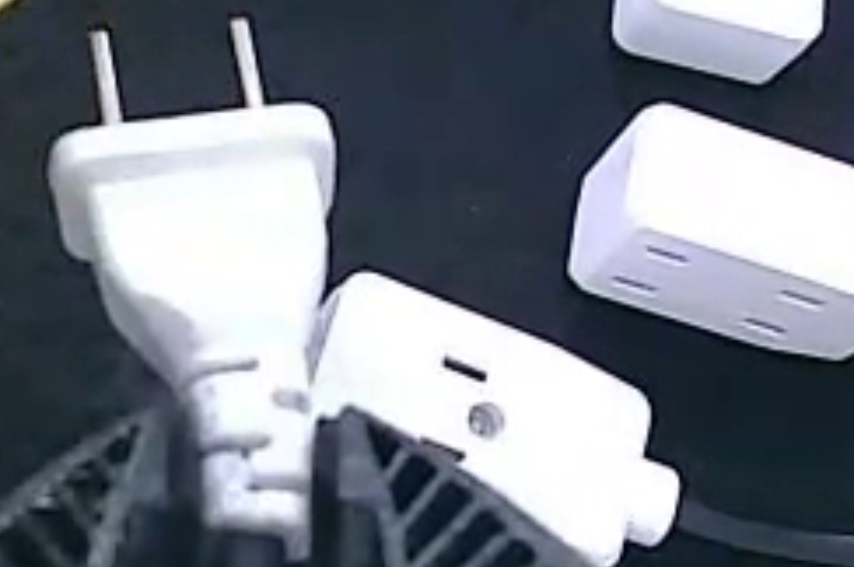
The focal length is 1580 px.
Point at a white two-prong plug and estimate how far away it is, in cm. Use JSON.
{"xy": [197, 211], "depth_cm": 13.0}
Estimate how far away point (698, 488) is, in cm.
23.9
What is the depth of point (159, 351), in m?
0.127
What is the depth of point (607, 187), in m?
0.236
